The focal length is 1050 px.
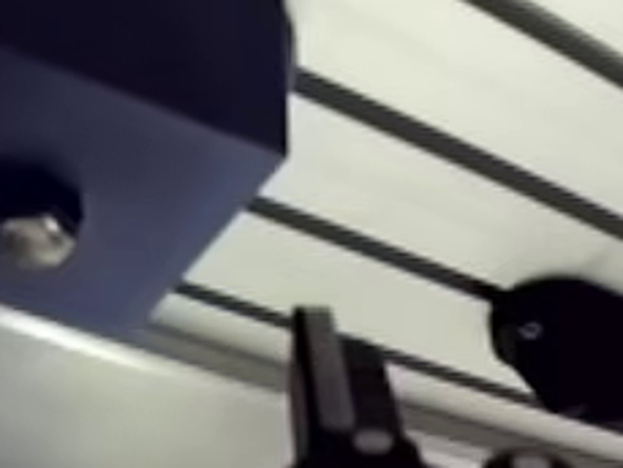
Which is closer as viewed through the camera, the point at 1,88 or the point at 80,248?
the point at 1,88

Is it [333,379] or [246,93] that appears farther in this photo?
[246,93]

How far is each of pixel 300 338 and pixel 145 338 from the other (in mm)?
221

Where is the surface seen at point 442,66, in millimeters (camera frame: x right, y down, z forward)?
(35, -44, 275)

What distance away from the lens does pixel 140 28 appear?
195 mm

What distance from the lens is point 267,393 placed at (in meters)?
0.386

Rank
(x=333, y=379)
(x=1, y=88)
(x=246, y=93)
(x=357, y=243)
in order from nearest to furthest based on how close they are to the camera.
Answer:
(x=333, y=379) → (x=1, y=88) → (x=246, y=93) → (x=357, y=243)

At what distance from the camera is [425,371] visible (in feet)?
1.323

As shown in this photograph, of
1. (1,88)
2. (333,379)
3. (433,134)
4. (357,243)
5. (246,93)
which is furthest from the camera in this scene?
(357,243)

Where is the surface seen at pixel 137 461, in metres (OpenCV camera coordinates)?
(-0.072, 0.096, 0.428)

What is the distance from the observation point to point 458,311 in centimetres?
36.6

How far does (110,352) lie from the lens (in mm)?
362

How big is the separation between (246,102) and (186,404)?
0.700 feet

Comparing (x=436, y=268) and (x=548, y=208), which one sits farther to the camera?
(x=436, y=268)

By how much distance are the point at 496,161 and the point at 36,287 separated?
0.151 meters

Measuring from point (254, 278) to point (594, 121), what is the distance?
0.124 metres

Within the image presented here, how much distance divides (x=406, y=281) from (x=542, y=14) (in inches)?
4.44

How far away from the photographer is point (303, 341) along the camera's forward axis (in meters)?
0.152

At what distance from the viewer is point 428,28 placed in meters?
0.265

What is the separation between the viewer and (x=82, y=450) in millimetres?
419

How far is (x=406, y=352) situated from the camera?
15.15 inches

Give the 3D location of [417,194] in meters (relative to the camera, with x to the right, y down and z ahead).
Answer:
(0.032, -0.012, 0.316)

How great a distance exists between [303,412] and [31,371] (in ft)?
0.813
